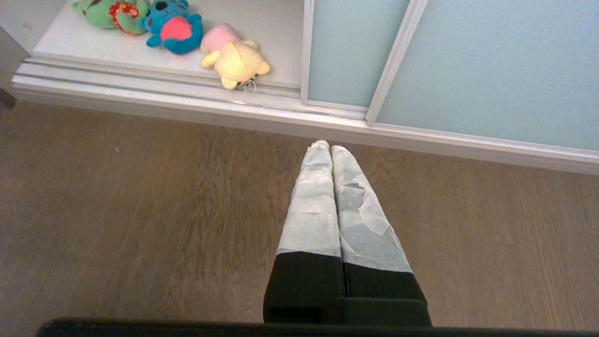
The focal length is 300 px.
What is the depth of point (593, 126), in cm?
67.7
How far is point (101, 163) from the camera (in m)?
0.788
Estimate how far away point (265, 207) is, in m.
0.765
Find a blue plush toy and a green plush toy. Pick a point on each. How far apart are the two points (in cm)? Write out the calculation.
Blue plush toy: at (175, 28), depth: about 77.3 cm
Green plush toy: at (115, 15), depth: about 79.2 cm
Gap across the image: about 17.9 cm
Depth gap = 79.2 - 77.3 = 1.9 cm
Total distance = sqrt(gap across the image^2 + depth gap^2) = sqrt(17.9^2 + 1.9^2) = 18.0 cm
